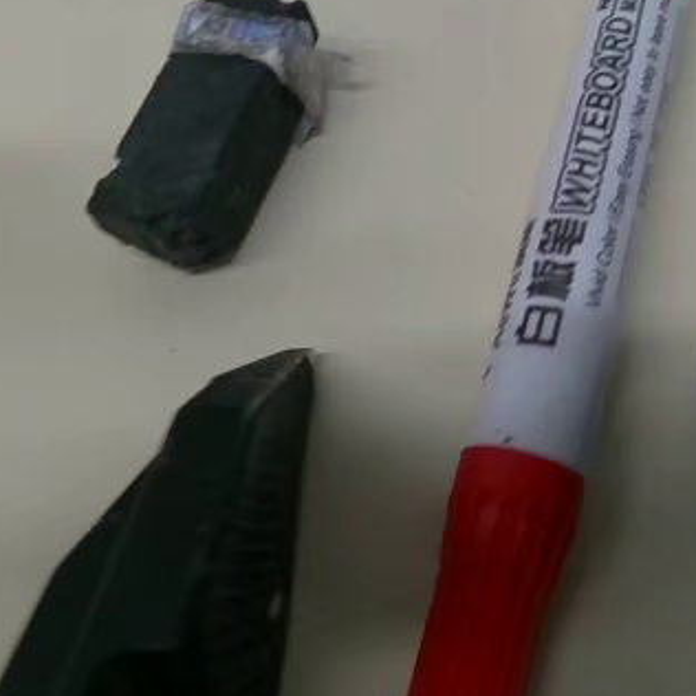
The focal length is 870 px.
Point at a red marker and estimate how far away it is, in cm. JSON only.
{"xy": [564, 307], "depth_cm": 10.1}
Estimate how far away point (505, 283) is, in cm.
11.6
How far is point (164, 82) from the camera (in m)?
0.12
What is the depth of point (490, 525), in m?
0.09
